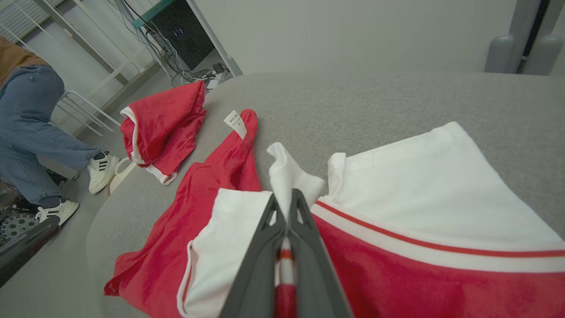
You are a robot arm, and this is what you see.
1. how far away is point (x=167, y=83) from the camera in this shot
around 1819 mm
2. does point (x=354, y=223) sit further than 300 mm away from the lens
no
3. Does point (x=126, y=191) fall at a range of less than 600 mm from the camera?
yes
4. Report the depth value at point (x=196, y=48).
around 1646 mm
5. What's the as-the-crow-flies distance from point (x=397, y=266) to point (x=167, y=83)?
around 2096 mm
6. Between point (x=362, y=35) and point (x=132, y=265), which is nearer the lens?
point (x=132, y=265)
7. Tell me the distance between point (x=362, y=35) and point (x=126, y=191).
around 638 mm
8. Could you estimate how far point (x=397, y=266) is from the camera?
around 143 mm
